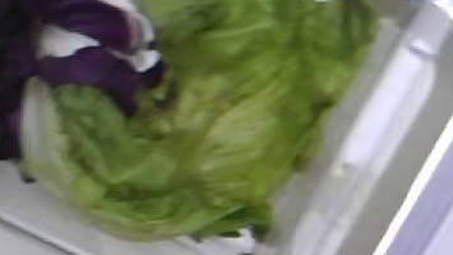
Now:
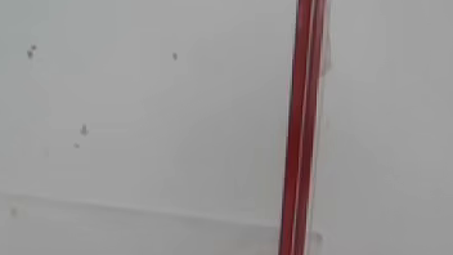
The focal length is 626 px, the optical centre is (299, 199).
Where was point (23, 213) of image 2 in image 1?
out of view
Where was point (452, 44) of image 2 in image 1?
out of view
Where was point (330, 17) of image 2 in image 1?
out of view
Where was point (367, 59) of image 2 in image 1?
out of view
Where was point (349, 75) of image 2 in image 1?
out of view
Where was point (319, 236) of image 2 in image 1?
out of view
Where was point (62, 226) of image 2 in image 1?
out of view
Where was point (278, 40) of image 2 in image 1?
out of view
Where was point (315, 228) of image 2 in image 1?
out of view
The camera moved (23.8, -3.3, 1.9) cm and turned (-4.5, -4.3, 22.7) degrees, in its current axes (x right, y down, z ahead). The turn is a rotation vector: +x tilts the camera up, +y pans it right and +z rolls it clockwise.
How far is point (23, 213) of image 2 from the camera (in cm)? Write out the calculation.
In image 1: out of view, so can't triangulate
Depth: about 25.1 cm
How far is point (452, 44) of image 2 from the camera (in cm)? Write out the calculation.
In image 1: out of view, so can't triangulate
Depth: about 24.3 cm
